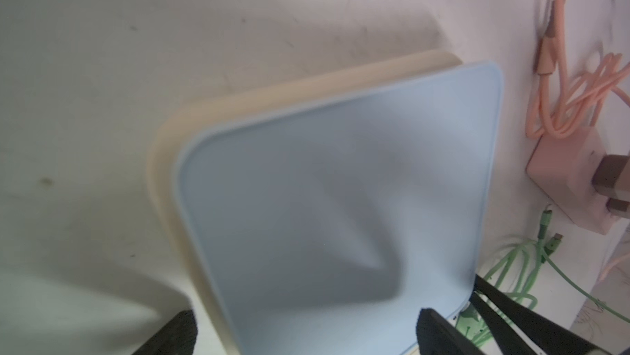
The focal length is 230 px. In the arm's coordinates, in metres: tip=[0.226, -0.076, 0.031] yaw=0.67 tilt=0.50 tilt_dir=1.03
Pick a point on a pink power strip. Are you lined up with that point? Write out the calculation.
Pink power strip: pixel (563, 163)
Where the gripper would land: (287, 286)
Gap right in the image ~ 0.227 m
Gap up in the image ~ 0.041 m
Image right, in the arm's axes = (cos(yaw), sin(yaw)) = (cos(0.67), sin(0.67)) = (0.784, 0.621)
Image up, in the arm's axes = (-sin(yaw), cos(yaw)) = (-0.621, 0.784)
Move = gap right * image right + gap up * image up = 0.227 * (0.784, 0.621) + 0.041 * (-0.621, 0.784) = (0.153, 0.173) m
New position = tip + move = (0.226, -0.076) + (0.153, 0.173) = (0.379, 0.097) m
Length of the move = sqrt(0.153**2 + 0.173**2) = 0.231 m
Lined up (within 0.02 m)? 0.231 >= 0.02, so no
